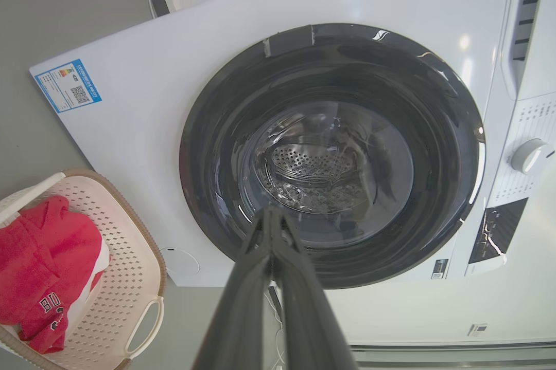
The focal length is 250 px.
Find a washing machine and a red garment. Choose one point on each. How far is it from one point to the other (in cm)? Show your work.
Washing machine: at (361, 112), depth ~ 37.0 cm
Red garment: at (36, 257), depth ~ 36.3 cm
Difference in the image plane ~ 53.2 cm
Depth difference = 37.0 - 36.3 = 0.7 cm
Straight-line distance = sqrt(difference in the image plane**2 + depth difference**2) = sqrt(53.2**2 + 0.7**2) = 53.2 cm
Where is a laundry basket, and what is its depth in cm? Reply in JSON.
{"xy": [127, 291], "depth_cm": 49.8}
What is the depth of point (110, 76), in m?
0.410
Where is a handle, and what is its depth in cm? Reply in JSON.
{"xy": [159, 301], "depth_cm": 48.3}
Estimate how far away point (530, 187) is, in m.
0.463
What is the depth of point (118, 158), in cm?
49.5
